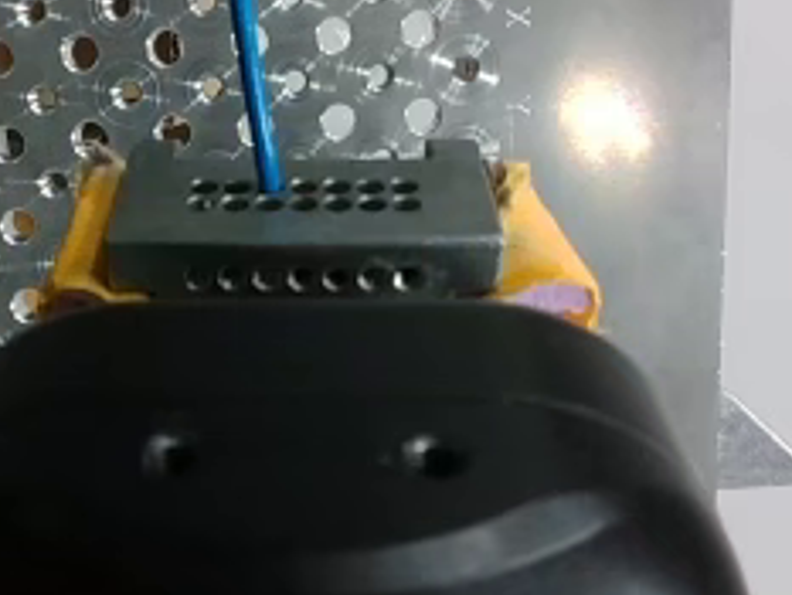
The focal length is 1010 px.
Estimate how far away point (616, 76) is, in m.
0.241
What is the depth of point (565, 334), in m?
0.091
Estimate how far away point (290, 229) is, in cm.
12.1
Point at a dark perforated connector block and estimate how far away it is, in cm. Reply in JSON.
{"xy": [379, 229], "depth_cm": 12.0}
